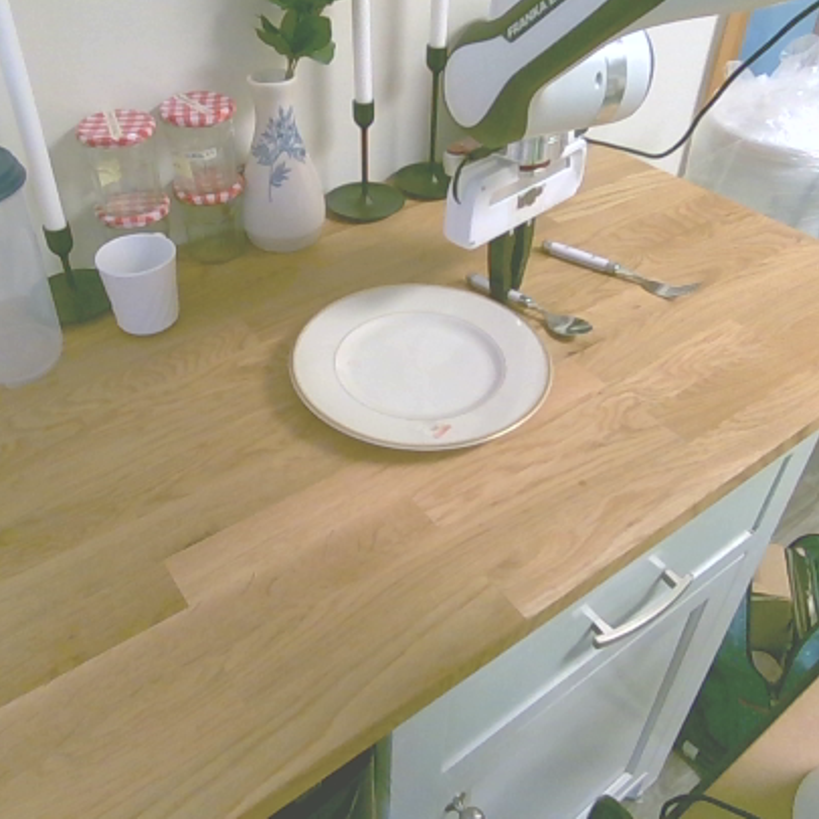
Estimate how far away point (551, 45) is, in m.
0.561
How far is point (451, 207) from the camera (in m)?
0.777
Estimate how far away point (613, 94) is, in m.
0.653
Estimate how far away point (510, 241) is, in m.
0.846
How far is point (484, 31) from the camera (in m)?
0.620
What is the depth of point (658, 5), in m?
0.499
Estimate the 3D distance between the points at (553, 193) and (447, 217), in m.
0.144
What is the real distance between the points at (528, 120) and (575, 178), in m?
0.262
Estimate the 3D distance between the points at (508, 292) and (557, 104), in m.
0.284
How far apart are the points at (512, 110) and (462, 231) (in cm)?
17.7
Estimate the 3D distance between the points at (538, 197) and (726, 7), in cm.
34.6
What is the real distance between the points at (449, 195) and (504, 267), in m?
0.131
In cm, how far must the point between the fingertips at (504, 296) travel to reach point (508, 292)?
2.0
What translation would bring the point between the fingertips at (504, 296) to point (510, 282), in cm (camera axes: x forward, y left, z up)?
-2.6, -0.2, 1.4
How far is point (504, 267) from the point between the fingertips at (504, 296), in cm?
4.9
